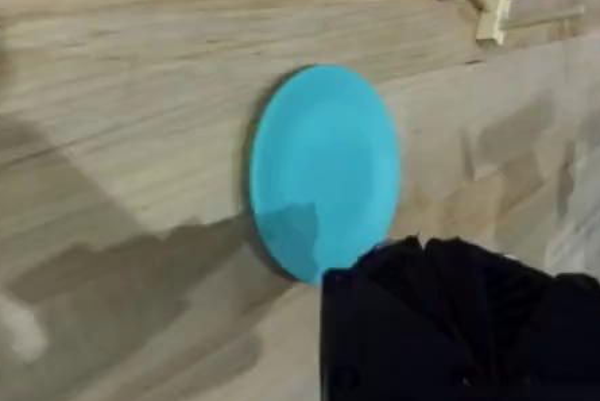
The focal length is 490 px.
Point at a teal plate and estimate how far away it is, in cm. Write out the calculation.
Position in the image: (325, 170)
Edge pixels: (320, 65), (320, 281)
Apparent span = 281 - 65 = 216 px
Physical span ≈ 11.2 cm
Distance from the camera = focal length × physical span / apparent span = 490 × 11.2 / 216 = 25.4 cm
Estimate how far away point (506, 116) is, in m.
0.422
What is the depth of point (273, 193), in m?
0.237
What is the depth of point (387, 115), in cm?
28.8
